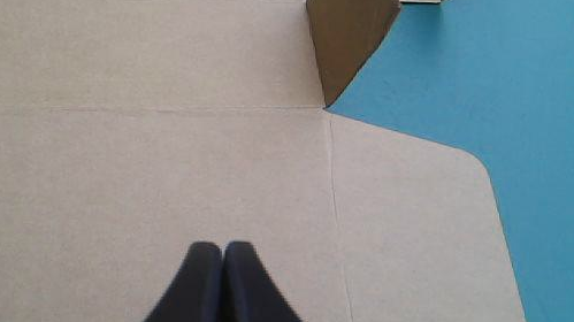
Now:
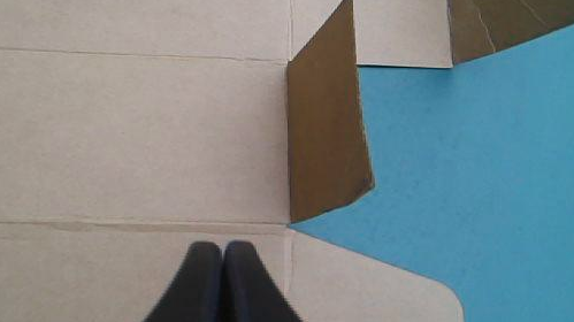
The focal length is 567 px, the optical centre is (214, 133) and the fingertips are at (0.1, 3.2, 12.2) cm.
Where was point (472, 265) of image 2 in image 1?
[487, 142]
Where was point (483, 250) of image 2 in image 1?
[495, 130]
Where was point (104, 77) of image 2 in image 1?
[154, 10]
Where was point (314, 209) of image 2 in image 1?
[345, 75]
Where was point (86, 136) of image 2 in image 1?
[143, 50]
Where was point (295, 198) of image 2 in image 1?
[328, 83]
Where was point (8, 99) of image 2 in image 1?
[74, 26]
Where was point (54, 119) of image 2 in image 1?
[115, 39]
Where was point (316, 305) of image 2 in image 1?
[358, 170]
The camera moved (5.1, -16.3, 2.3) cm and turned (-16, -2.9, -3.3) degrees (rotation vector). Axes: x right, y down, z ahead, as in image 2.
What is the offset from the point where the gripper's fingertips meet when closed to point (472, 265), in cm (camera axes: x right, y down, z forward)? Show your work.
Match in image 1: (487, 142)
Lens distortion: small
Corrected for the turn = (487, 142) rotated by (16, 2.9, 3.3) degrees = (537, -4)
Parallax in y = -4 - 265 = -269 px
Pixels from centre = -4 - 133 = -137 px
Depth = (focal length * move down - pixels from centre * move ahead) / parallax = (567 * (-16.3) - (-137) * 2.3) / (-269) = (-9242.1 - (-315.1)) / (-269) = -8927 / (-269) = 33.2 cm
Right of the camera: about 14.9 cm
Down from the camera: about 7.6 cm
From the fingertips = (right, down, depth) - fingertips = (14.9, 7.6, 33.2) - (0.1, 3.2, 12.2) = (14.8, 4.4, 21.0) cm
Between the fingers? no
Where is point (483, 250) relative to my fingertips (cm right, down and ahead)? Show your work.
Match in image 1: (495, 130)
Lens distortion: small
Corrected for the turn = (495, 130) rotated by (16, 2.9, 3.3) degrees = (548, -17)
Parallax in y = -17 - 250 = -267 px
Pixels from centre = -17 - 133 = -150 px
Depth = (focal length * move down - pixels from centre * move ahead) / parallax = (567 * (-16.3) - (-150) * 2.3) / (-267) = (-9242.1 - (-345)) / (-267) = -8897.1 / (-267) = 33.3 cm
Right of the camera: about 15.6 cm
Down from the camera: about 6.8 cm
From the fingertips = (right, down, depth) - fingertips = (15.6, 6.8, 33.3) - (0.1, 3.2, 12.2) = (15.5, 3.6, 21.1) cm
Between the fingers? no
